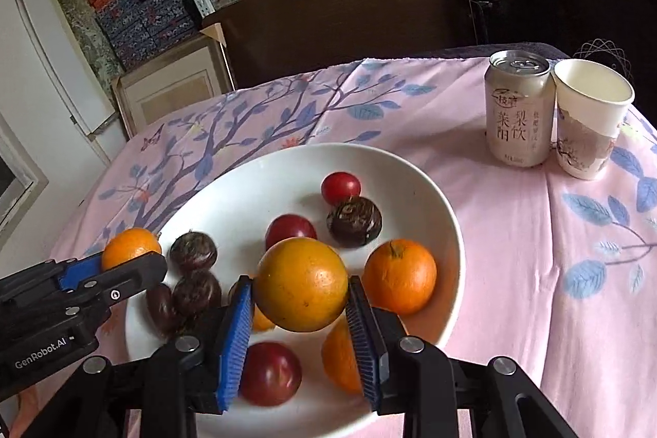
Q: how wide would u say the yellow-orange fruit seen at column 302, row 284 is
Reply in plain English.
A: I'd say 1.3 in.
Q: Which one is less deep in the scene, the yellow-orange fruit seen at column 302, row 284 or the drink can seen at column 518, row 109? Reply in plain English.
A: The nearer one is the yellow-orange fruit.
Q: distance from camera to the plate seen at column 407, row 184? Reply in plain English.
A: Maybe 9.2 in.
